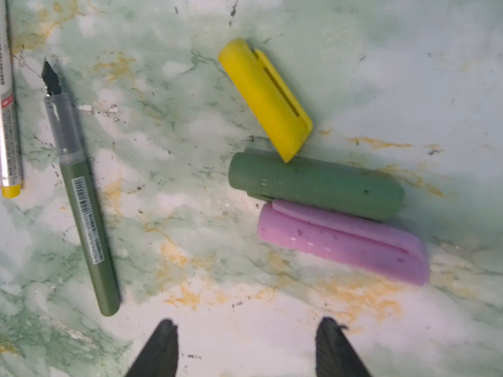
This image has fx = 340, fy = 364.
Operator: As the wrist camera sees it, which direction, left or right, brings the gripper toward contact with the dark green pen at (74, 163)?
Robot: left
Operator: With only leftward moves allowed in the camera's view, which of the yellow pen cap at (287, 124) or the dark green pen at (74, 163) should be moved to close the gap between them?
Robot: the yellow pen cap
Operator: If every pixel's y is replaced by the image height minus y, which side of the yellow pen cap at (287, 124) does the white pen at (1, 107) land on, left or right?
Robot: left
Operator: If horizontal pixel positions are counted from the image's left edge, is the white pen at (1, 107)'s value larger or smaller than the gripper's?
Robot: smaller
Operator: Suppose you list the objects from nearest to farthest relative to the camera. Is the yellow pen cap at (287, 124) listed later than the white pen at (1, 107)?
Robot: no
